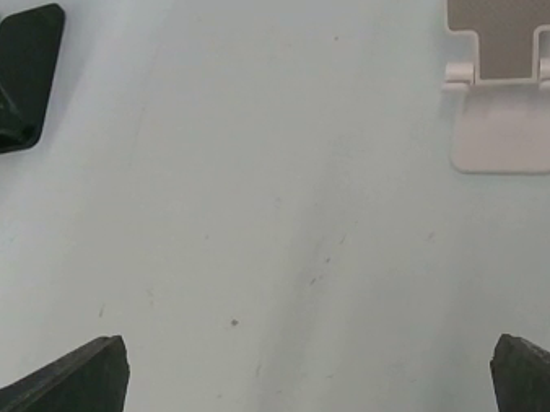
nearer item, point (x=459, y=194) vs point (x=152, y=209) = Point (x=459, y=194).
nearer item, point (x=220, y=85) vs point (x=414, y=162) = Point (x=414, y=162).
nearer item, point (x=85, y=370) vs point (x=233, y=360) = Point (x=85, y=370).
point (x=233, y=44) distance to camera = 20 inches.
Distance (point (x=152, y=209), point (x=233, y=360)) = 5 inches.
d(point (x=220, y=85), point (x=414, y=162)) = 7 inches.
